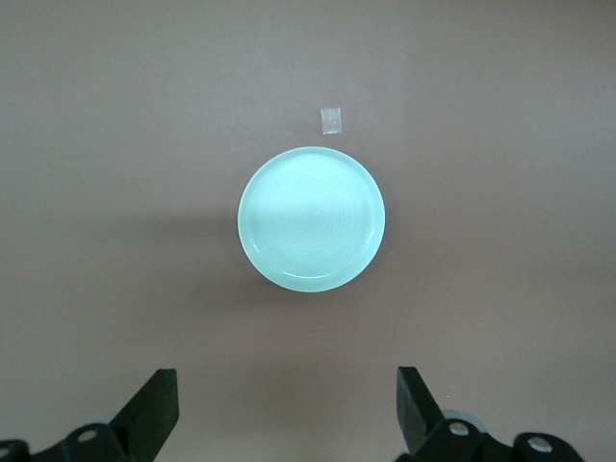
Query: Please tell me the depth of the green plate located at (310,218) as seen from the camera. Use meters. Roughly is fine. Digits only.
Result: 0.48
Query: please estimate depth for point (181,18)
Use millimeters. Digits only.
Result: 424
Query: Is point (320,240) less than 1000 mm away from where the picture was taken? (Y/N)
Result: Y
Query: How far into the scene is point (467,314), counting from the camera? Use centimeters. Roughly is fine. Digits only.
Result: 53
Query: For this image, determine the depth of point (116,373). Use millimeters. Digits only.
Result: 499
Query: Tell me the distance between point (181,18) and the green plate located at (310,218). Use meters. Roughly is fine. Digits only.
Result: 0.28
